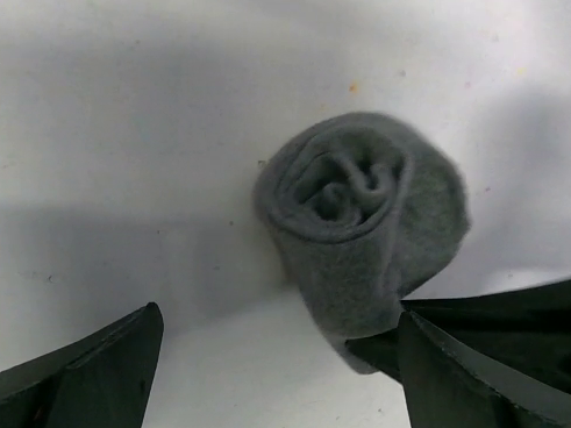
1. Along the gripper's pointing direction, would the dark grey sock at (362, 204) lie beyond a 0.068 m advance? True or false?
False
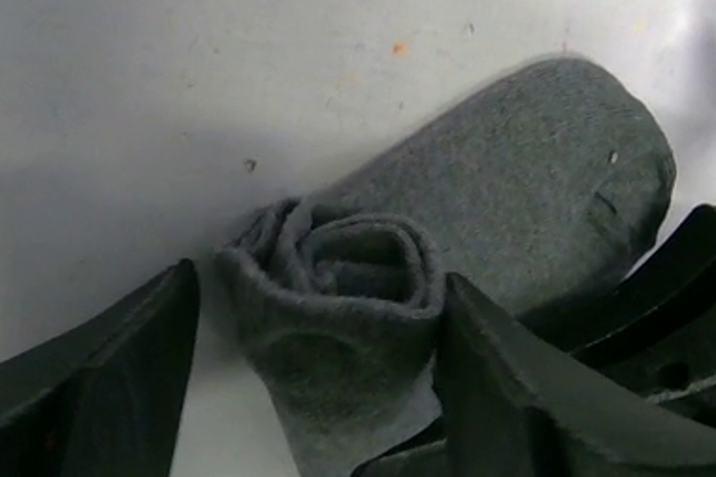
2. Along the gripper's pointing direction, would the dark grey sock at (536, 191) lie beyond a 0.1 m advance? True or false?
False
